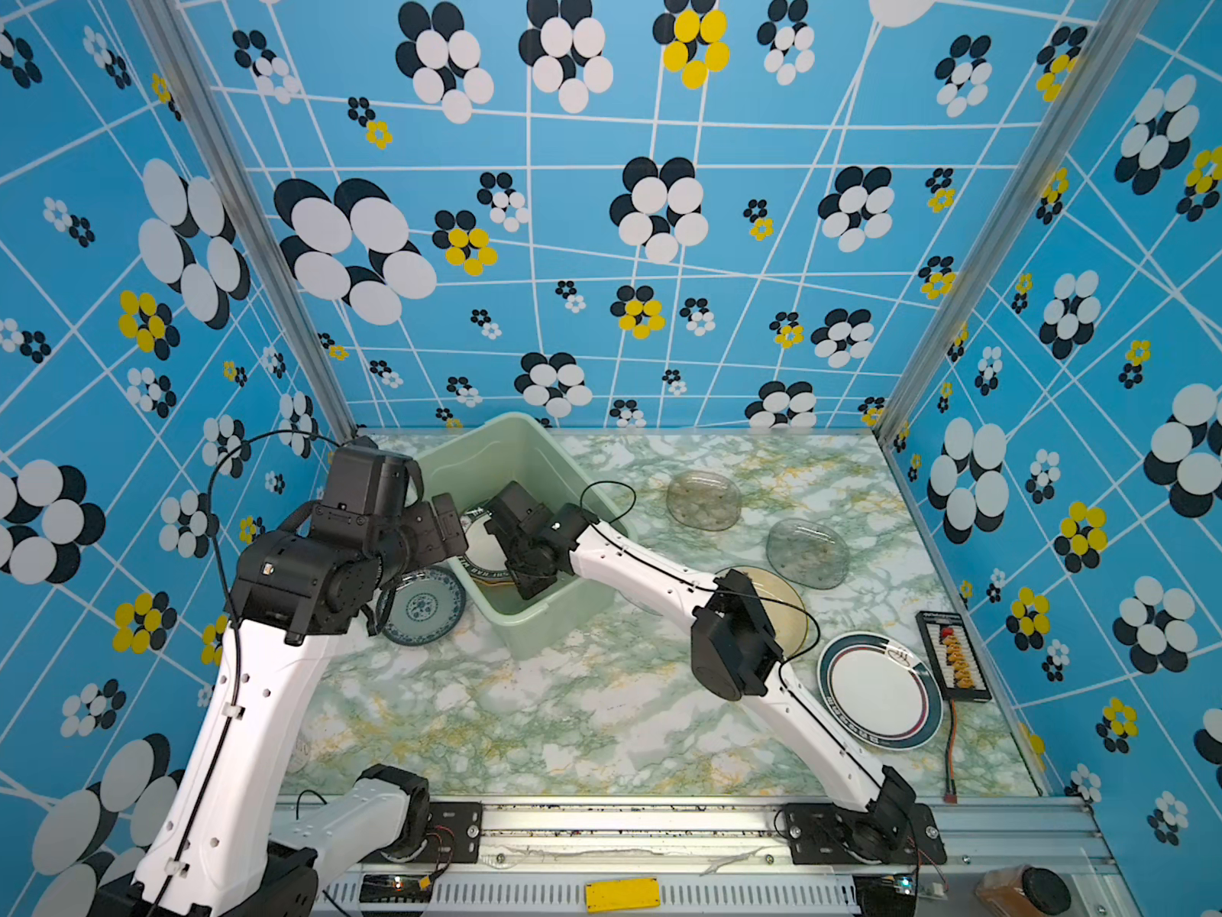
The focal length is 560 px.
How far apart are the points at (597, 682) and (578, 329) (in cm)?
64.0
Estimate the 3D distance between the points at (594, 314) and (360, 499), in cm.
72.0
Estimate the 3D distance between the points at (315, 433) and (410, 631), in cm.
48.8
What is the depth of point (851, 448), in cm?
119.8
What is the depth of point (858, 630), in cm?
93.0
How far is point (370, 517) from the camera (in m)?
0.463
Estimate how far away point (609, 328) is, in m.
1.076
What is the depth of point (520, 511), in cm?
75.7
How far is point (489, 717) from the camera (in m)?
0.853
